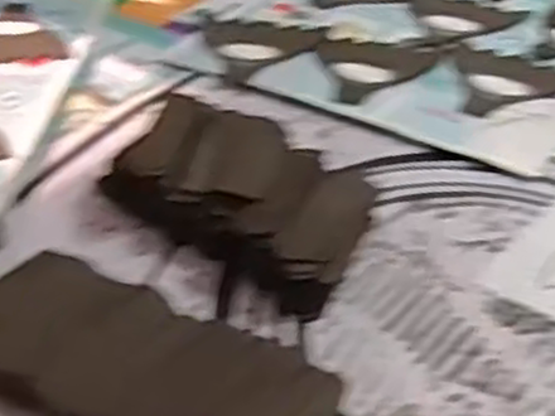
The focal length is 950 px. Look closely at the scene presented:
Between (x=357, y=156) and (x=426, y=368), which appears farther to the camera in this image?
(x=357, y=156)

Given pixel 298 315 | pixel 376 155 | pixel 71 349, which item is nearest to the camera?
pixel 71 349

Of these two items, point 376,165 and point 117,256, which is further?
point 376,165

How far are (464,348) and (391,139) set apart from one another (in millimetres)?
253

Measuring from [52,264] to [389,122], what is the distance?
0.323 metres

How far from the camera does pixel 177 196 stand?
663mm

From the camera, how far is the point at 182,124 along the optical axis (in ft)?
2.335

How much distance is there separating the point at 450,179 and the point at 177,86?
0.270 meters

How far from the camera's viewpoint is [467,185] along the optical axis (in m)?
0.738

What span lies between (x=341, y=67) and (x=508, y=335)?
0.363 metres

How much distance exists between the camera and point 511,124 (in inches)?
32.03

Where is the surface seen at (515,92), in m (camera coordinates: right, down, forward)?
(0.215, -0.104, 0.853)

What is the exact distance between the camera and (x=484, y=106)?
83.4 centimetres

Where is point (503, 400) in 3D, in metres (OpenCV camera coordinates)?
(0.134, 0.114, 0.562)

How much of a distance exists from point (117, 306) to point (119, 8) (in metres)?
0.499

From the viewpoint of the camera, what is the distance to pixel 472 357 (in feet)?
1.933

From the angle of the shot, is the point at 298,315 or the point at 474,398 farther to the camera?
the point at 298,315

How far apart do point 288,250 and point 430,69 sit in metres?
0.341

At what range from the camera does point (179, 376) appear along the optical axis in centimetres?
53.9

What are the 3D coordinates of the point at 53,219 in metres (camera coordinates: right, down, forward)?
(-0.163, 0.009, 0.699)

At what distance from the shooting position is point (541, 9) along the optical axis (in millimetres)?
991

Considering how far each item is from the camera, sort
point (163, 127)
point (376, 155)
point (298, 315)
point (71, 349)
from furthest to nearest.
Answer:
point (376, 155) > point (163, 127) > point (298, 315) > point (71, 349)

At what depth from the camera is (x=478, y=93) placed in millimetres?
847
